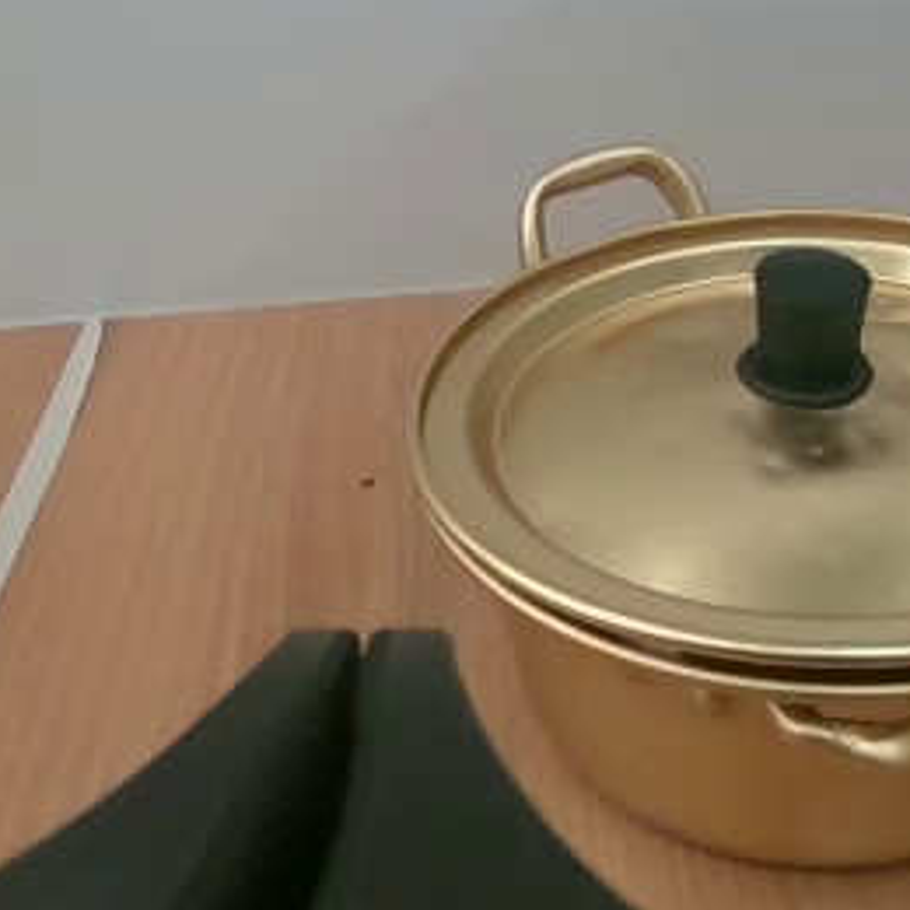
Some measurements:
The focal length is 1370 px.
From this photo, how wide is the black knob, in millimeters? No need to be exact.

21

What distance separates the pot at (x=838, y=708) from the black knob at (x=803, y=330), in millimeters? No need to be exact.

79

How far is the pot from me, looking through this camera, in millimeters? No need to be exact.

222

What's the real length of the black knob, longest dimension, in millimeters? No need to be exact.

31

